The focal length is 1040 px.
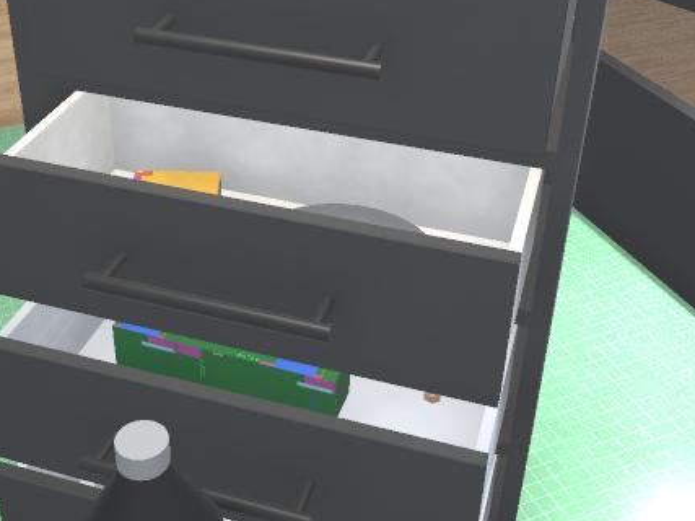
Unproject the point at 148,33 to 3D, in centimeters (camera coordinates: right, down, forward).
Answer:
(-12.6, -14.4, 64.8)

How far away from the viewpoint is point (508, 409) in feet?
2.79

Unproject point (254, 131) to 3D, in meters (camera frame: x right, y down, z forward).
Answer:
(-0.073, -0.102, 0.813)

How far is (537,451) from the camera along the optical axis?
3.325ft

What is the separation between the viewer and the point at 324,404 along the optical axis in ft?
2.67

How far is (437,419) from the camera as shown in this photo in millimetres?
834

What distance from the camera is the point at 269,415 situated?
67.6 centimetres

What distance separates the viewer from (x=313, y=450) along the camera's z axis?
0.68 m

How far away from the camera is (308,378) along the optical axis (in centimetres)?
80.5

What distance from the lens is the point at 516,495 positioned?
33.41 inches

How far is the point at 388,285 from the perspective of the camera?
2.069 feet

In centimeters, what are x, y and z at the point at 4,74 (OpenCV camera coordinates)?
(-48.6, -26.3, 143.8)
